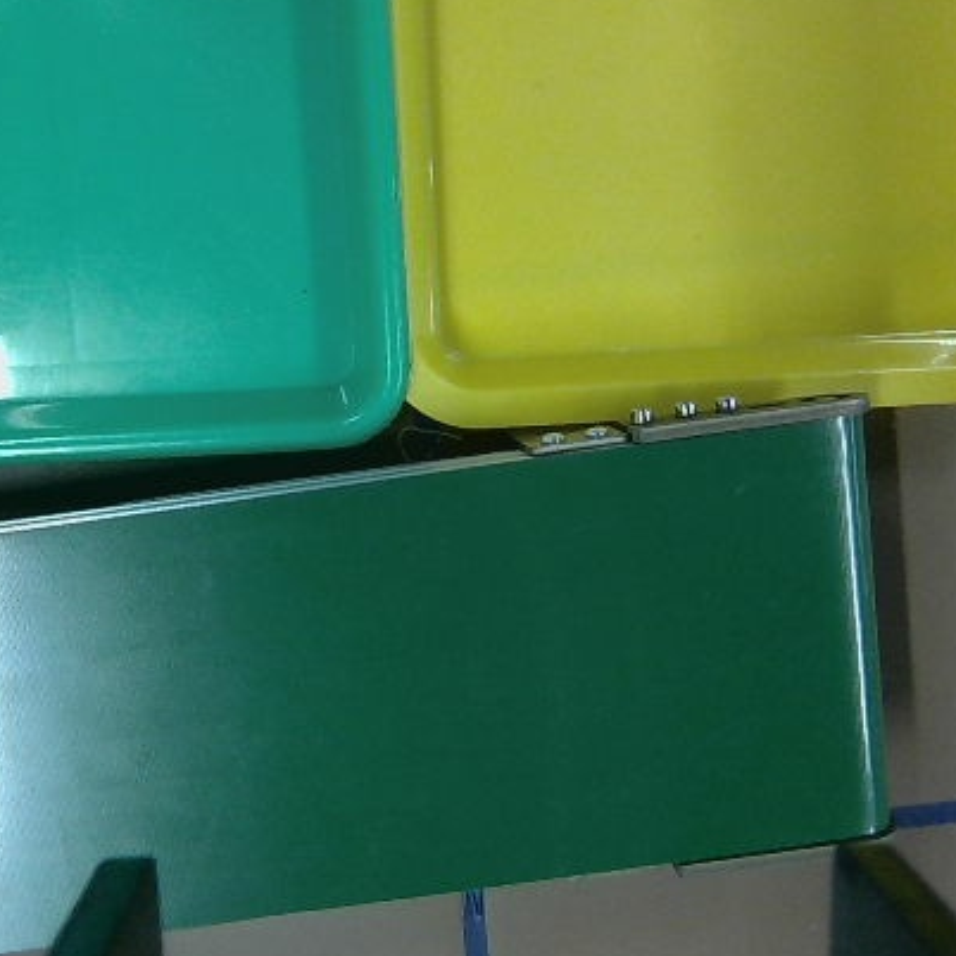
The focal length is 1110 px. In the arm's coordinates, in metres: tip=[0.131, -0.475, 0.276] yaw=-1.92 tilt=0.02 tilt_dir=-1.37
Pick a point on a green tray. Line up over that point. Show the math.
Green tray: at (39, 174)
Going straight down, the gripper lands at: (433, 586)
Offset right in the picture ≈ -0.140 m
Offset up in the picture ≈ 0.148 m
Picture right, in the arm's axes = (cos(yaw), sin(yaw)) = (cos(-1.92), sin(-1.92)) = (-0.342, -0.940)
Picture up, in the arm's axes = (-sin(yaw), cos(yaw)) = (0.940, -0.342)
Move = offset right * picture right + offset up * picture up = -0.140 * (-0.342, -0.940) + 0.148 * (0.940, -0.342) = (0.187, 0.081) m
Target = tip + move = (0.131, -0.475) + (0.187, 0.081) = (0.318, -0.394) m
Distance to move = sqrt(0.187^2 + 0.081^2) = 0.204 m
Lined up to begin with (within 0.02 m)? 0.204 >= 0.02, so no
